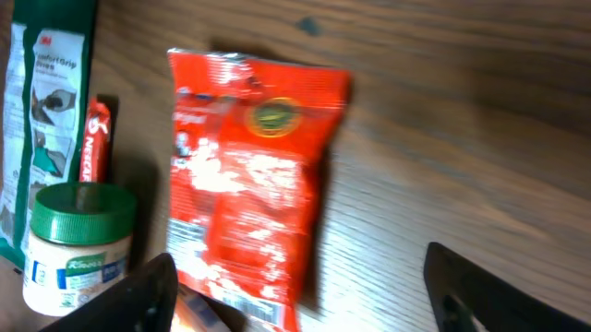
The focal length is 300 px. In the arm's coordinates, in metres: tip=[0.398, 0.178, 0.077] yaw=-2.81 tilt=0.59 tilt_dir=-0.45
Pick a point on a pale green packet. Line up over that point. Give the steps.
Pale green packet: pixel (43, 111)
Spot straight below the gripper: (357, 221)
Gap right in the picture ~ -0.291 m
Gap up in the picture ~ 0.079 m
Picture right, in the arm's axes = (cos(yaw), sin(yaw)) = (cos(-2.81), sin(-2.81)) = (-0.946, -0.326)
Picture up, in the arm's axes = (-sin(yaw), cos(yaw)) = (0.326, -0.946)
Move = gap right * picture right + gap up * picture up = -0.291 * (-0.946, -0.326) + 0.079 * (0.326, -0.946) = (0.301, 0.020) m
Target = tip + move = (0.398, 0.178) + (0.301, 0.020) = (0.699, 0.198) m
Distance to move = sqrt(0.301**2 + 0.020**2) = 0.302 m
Already lined up (within 0.02 m)? 0.302 >= 0.02, so no
